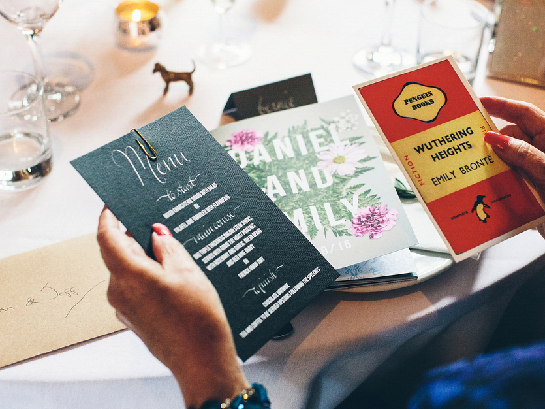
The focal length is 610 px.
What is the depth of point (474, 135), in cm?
56.8
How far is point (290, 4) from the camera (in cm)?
83.9
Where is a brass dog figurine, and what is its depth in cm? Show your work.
Position in the image: (175, 76)
Edges: (152, 71), (192, 81)
Size in the image = √((192 - 152)² + (81 - 71)²) = 41 px
Actual size ≈ 4.7 cm
Depth = focal length · actual size / size in the image = 610 · 4.7 / 41 = 69.9 cm
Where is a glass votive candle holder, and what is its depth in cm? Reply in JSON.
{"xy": [138, 24], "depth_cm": 73.0}
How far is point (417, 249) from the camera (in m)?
0.55
